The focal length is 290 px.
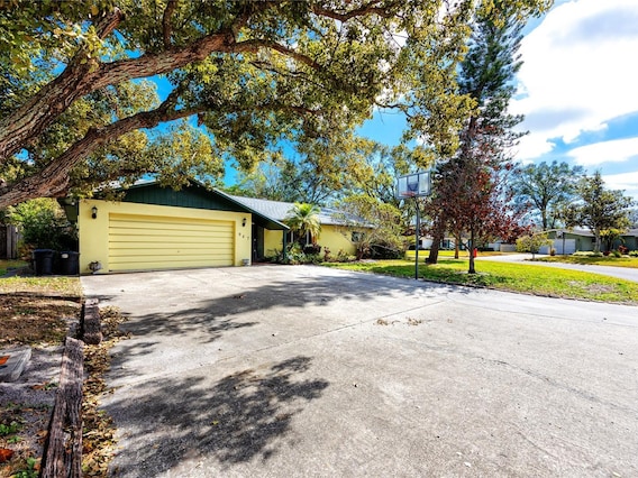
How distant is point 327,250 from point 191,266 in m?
7.74

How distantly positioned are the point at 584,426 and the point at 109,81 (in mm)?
6089

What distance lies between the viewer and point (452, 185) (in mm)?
11709

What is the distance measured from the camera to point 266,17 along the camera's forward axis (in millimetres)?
4474

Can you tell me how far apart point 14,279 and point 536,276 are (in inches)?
656

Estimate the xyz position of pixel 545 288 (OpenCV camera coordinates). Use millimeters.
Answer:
(6514, 1437, 8145)

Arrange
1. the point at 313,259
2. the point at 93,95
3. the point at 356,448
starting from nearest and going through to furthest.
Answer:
the point at 356,448 < the point at 93,95 < the point at 313,259

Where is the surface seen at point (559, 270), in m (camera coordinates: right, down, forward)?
(11.23, 1.49, 13.17)

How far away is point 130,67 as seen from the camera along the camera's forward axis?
386 centimetres

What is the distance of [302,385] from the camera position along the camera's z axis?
9.46 ft

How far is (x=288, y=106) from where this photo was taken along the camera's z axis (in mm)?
6243

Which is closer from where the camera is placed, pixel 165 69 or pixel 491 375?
pixel 491 375

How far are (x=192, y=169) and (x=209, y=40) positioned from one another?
5511 mm

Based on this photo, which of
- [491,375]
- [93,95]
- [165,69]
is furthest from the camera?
[93,95]

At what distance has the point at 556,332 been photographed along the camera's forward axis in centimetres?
450

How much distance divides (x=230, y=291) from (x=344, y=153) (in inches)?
186

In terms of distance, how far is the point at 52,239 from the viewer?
12036 mm

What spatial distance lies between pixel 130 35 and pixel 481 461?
732cm

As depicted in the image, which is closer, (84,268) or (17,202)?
(17,202)

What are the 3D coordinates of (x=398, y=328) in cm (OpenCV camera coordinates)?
(131, 147, 476)

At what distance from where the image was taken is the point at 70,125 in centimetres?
653

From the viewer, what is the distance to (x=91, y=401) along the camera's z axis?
2.58 meters

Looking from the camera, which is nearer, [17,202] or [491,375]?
[491,375]
